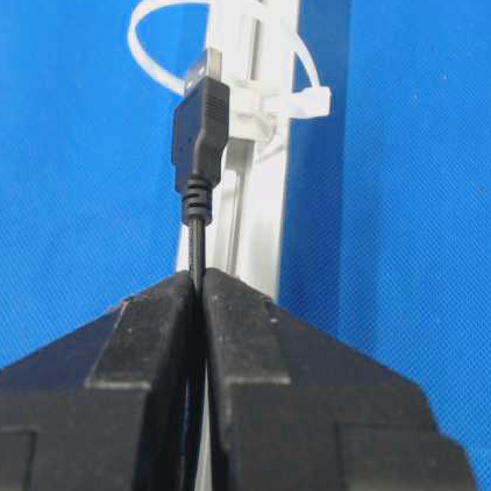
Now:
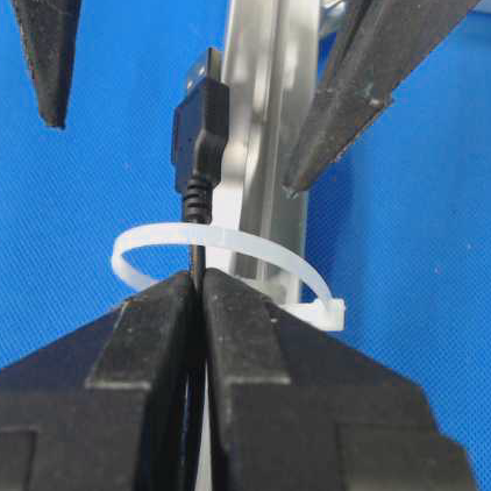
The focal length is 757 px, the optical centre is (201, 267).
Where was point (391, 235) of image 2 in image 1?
[376, 69]
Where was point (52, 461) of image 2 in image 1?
on the gripper
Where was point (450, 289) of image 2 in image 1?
[429, 113]
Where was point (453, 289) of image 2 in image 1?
[431, 113]
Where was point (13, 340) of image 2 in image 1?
[43, 155]
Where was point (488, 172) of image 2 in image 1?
[463, 17]
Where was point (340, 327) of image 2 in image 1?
[328, 112]
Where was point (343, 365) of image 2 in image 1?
on the gripper
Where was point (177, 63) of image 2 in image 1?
out of view
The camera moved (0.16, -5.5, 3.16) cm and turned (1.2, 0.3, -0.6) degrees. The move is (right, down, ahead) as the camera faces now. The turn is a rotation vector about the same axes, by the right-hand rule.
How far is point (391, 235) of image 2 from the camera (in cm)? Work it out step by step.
Same point in image 1: (376, 69)
Lens distortion: small
Corrected for the turn = (376, 69) rotated by (-1.2, -0.3, 0.6) degrees = (373, 88)
Shift in y = 88 - 235 = -147 px
Pixels from centre = 88 - 267 = -179 px
Depth = (focal length * move down - pixels from centre * move ahead) / shift = (757 * (-5.5) - (-179) * 3.16) / (-147) = (-4163.5 - (-565.64)) / (-147) = -3597.86 / (-147) = 24.5 cm
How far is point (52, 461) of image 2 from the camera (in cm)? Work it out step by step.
Same point in image 1: it moves with the camera, so can't triangulate
Depth ~ 6.9 cm
